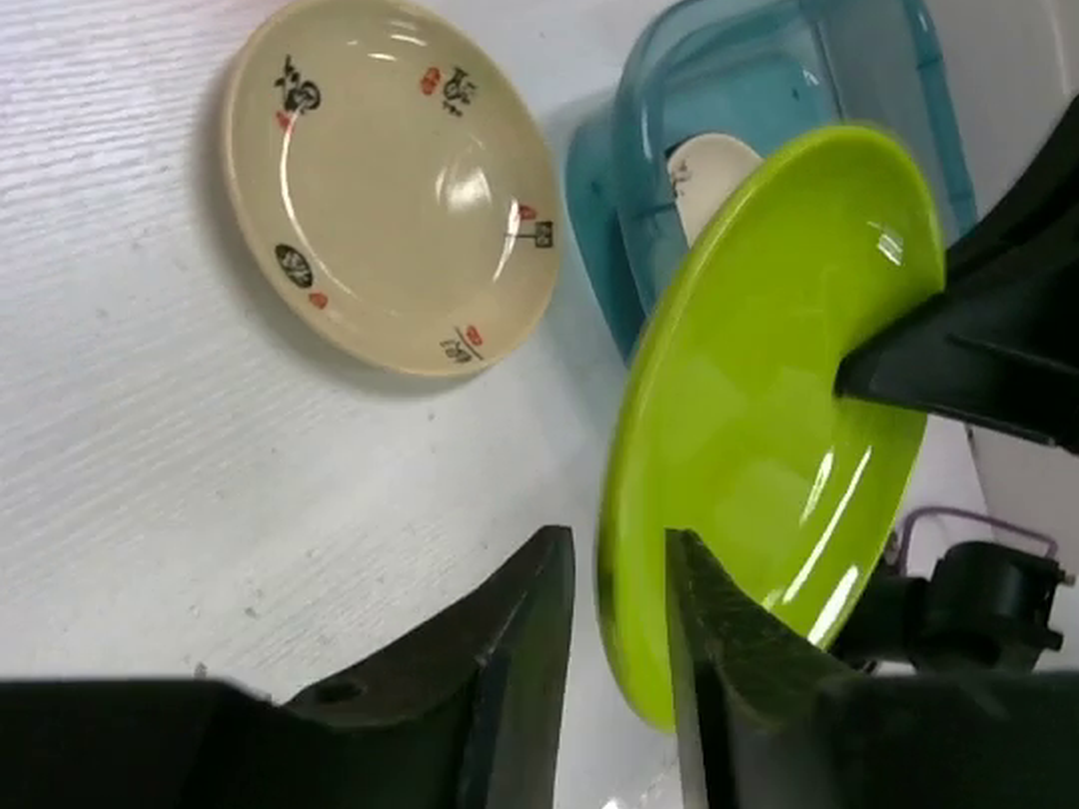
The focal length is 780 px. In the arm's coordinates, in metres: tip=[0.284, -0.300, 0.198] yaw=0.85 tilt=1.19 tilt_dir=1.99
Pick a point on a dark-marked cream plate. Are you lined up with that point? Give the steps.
Dark-marked cream plate: pixel (390, 176)
Going straight down, the gripper lands at: (614, 541)
Error right in the image: about 0.044 m, after correcting for the viewing angle (in raw pixels, the point is left of the landing spot)
Error up in the image: about 0.151 m
Image right, in the arm's axes = (cos(yaw), sin(yaw)) = (cos(0.85), sin(0.85)) = (0.660, 0.751)
Image up, in the arm's axes = (-sin(yaw), cos(yaw)) = (-0.751, 0.660)
Move = error right * image right + error up * image up = 0.044 * (0.660, 0.751) + 0.151 * (-0.751, 0.660) = (-0.084, 0.133) m
New position = tip + move = (0.284, -0.300) + (-0.084, 0.133) = (0.200, -0.167) m
Length of the move = sqrt((-0.084)^2 + 0.133^2) = 0.157 m
Lined up (within 0.02 m)? 0.157 >= 0.02, so no
